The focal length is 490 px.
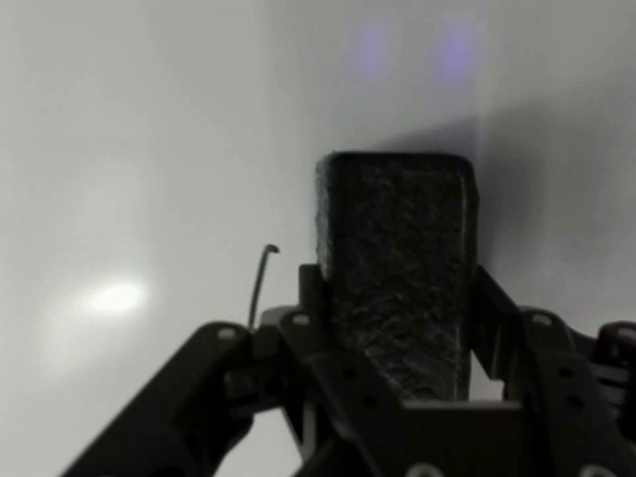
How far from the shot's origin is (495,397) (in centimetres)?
17.6

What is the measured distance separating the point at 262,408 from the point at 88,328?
120 millimetres

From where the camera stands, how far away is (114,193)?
0.627ft

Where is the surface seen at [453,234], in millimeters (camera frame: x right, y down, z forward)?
(40, -1, 146)

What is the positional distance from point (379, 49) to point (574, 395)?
0.12 m

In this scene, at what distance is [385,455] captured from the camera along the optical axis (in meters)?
0.07

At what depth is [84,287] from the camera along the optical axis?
0.20 metres

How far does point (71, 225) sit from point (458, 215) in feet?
0.49

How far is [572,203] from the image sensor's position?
16.6cm

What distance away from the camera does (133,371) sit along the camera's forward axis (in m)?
0.20

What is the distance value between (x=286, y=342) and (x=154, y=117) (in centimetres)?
11.1

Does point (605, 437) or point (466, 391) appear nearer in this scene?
point (605, 437)

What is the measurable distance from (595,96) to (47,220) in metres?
0.21

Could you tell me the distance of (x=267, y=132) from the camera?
0.18m

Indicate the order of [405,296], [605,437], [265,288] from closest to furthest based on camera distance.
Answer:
[605,437] < [405,296] < [265,288]

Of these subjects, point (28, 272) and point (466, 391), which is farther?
point (28, 272)

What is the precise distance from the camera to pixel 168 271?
195 mm

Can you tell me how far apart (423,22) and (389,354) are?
109 mm

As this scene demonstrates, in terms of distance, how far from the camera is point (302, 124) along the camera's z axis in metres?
0.17

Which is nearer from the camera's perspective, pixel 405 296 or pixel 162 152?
pixel 405 296

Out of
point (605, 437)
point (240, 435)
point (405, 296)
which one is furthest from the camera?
point (405, 296)

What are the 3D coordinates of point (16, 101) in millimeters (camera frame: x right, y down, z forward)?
(-118, -54, 186)

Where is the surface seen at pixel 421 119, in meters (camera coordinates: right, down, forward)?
(0.035, -0.041, 0.170)
